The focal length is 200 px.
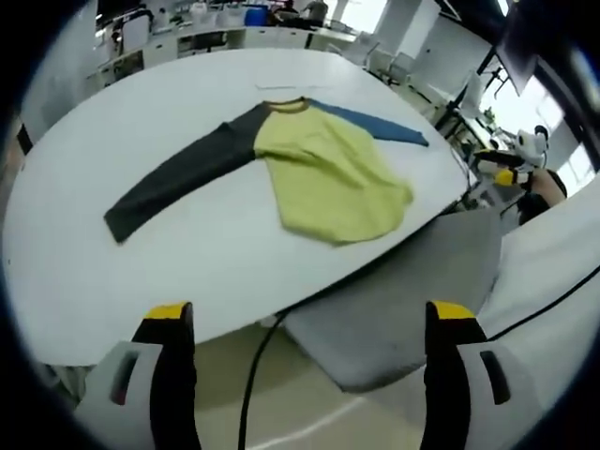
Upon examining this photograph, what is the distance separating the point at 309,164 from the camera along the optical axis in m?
0.38

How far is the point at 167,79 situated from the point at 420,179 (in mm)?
967

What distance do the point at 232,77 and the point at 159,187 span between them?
0.51 meters

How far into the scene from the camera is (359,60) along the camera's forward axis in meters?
1.84

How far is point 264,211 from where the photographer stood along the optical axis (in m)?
0.31

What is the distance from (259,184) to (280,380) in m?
0.84

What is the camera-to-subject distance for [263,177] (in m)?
0.34

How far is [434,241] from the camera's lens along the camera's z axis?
14.35 inches

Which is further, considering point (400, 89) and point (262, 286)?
point (400, 89)

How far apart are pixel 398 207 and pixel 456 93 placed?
16.179 ft

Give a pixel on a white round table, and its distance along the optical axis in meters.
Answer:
(187, 253), 0.248 meters

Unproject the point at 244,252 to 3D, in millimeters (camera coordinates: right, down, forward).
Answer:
(-91, 45, 271)

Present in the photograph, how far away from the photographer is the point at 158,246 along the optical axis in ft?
0.78

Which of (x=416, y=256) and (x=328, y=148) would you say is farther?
(x=328, y=148)

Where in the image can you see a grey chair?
(403, 300)

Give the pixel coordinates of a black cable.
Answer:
(252, 375)

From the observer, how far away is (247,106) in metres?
0.45

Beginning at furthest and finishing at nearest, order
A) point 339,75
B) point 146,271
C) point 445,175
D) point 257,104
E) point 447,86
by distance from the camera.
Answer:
point 447,86 → point 339,75 → point 445,175 → point 257,104 → point 146,271

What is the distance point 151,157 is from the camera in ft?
1.00

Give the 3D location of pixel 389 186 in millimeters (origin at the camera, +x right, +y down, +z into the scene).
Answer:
(172, -74, 392)
